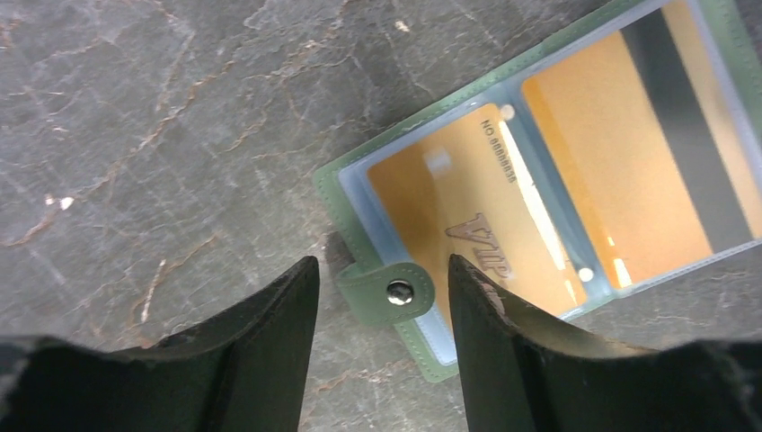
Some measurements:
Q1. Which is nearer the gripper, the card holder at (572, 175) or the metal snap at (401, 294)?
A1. The metal snap.

